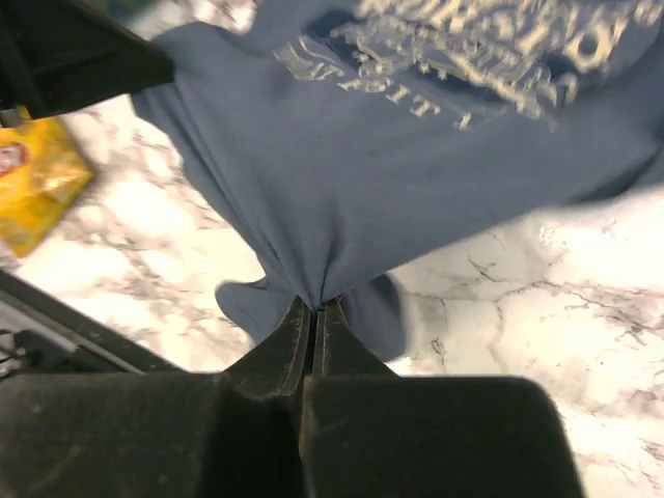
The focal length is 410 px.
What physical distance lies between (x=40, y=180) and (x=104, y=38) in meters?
0.305

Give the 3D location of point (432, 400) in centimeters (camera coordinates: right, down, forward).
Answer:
(0.8, 1.2, 3.2)

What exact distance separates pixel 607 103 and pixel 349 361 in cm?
27.4

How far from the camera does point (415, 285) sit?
33.5cm

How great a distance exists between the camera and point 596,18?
10.93 inches

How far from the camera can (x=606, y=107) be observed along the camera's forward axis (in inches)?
10.23

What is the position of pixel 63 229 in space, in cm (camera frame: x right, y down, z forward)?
(-32.7, -2.6, 48.6)

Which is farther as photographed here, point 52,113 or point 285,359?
point 52,113

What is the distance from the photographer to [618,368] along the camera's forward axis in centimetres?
28.4

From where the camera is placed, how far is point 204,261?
41.1 centimetres

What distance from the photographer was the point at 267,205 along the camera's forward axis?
18.1 cm

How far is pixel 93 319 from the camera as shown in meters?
0.465

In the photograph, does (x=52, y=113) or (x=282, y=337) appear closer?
(x=282, y=337)

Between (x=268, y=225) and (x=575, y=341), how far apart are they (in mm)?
247

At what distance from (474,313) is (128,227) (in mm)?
371

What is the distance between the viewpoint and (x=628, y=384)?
282 mm

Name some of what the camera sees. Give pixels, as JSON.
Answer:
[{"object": "clothing", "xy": [394, 156]}]

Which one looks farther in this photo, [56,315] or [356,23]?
[56,315]
